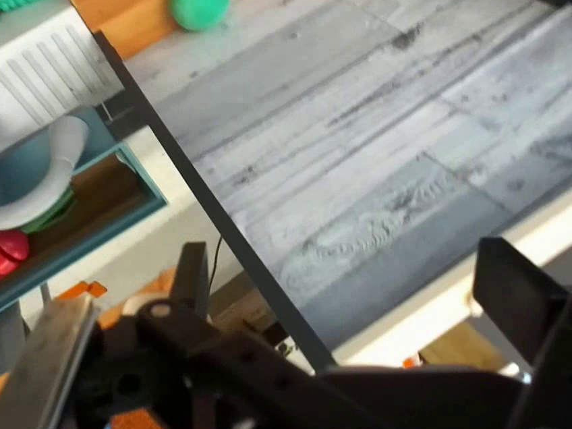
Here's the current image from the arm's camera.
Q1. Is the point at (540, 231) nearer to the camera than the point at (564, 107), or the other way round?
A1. The point at (540, 231) is closer.

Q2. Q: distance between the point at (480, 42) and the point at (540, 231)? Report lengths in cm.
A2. About 20.4 centimeters.

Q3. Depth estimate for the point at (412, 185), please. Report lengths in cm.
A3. Around 34.4 centimeters.

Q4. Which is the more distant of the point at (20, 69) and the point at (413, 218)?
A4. The point at (20, 69) is farther.

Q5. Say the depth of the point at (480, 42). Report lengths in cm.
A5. 42.2 centimeters, roughly.

